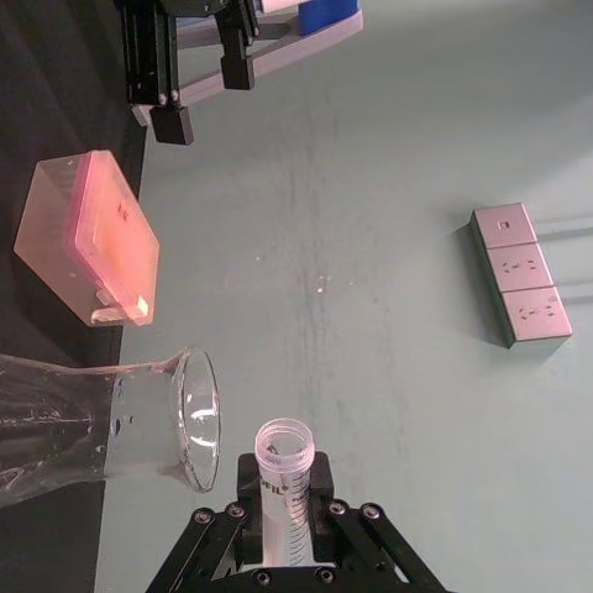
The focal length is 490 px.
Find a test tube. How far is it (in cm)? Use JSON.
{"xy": [283, 441], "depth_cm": 15.0}
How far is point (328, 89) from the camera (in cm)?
109.6
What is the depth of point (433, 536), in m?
0.660
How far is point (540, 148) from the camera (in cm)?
94.5
